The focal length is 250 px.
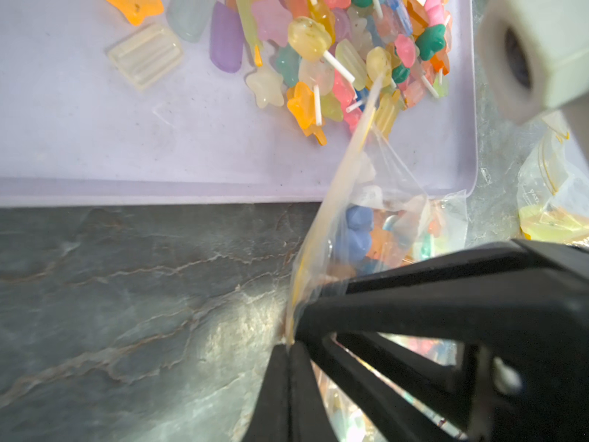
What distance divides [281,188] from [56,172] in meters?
0.09

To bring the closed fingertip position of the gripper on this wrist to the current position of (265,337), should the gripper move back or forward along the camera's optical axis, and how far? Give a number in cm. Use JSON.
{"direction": "forward", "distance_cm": 3.6}

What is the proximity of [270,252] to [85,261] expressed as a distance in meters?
0.08

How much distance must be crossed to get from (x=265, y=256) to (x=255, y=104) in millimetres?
73

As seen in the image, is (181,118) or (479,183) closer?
(181,118)

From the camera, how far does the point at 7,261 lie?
2.96 inches

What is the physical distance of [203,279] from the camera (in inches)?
4.42

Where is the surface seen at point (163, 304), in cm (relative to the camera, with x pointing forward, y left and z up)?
(10.3, 5.5, -3.3)

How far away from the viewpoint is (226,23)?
0.11m

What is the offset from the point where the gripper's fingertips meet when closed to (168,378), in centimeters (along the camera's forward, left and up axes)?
(0.8, 4.9, -1.4)

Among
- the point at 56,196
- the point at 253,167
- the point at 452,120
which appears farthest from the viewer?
the point at 452,120

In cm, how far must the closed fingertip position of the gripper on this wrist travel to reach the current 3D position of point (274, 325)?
4.0

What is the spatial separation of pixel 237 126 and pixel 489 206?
0.34m

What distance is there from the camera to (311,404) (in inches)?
2.62

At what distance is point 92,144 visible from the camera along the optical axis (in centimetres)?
8.6

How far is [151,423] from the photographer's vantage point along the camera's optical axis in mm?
100

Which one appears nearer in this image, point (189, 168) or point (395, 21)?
point (189, 168)

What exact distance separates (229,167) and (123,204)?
4.7cm

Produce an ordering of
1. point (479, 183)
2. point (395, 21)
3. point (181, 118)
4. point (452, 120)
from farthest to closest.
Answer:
1. point (479, 183)
2. point (452, 120)
3. point (395, 21)
4. point (181, 118)

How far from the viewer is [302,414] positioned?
0.208 feet

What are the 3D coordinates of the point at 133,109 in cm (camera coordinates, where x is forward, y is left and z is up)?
(9.3, 6.3, 4.1)

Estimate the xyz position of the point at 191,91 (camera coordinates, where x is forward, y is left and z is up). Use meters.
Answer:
(0.106, 0.045, 0.053)

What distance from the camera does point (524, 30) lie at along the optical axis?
0.212 ft

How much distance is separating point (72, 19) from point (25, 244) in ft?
0.24

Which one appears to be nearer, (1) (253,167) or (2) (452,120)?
(1) (253,167)

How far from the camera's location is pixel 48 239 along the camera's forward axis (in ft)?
0.27

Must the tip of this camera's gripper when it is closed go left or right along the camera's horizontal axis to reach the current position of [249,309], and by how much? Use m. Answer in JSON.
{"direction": "left", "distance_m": 0.019}
